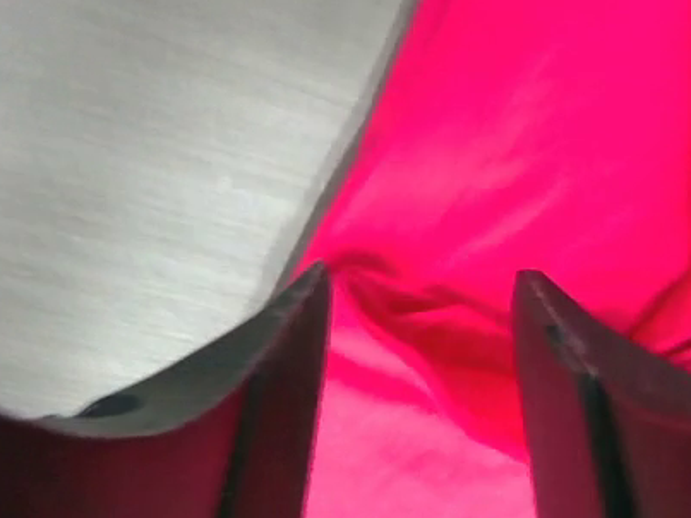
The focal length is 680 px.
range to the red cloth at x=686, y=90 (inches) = 8.8
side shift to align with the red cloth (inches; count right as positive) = 3.4
